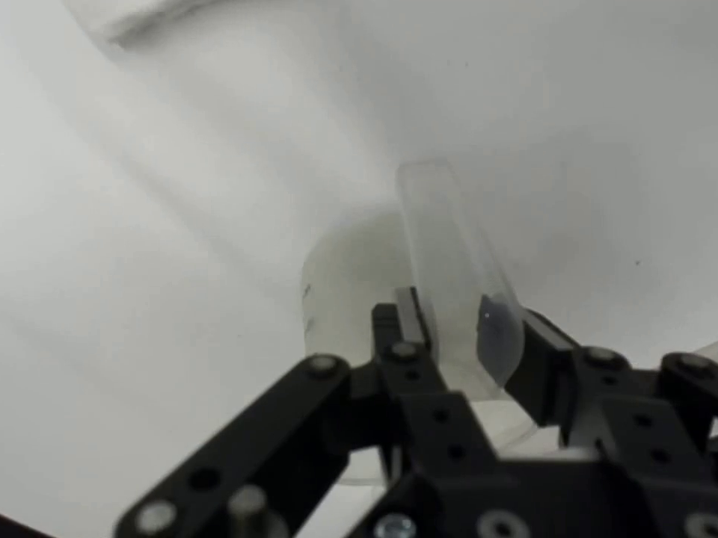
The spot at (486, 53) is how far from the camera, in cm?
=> It's about 19.3 cm away.
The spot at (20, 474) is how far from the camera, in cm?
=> It's about 39.6 cm away.
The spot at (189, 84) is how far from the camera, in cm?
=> It's about 20.8 cm away.
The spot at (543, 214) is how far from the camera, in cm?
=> It's about 23.0 cm away.
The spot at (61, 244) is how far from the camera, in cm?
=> It's about 25.9 cm away.
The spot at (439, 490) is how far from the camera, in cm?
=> It's about 7.9 cm away.
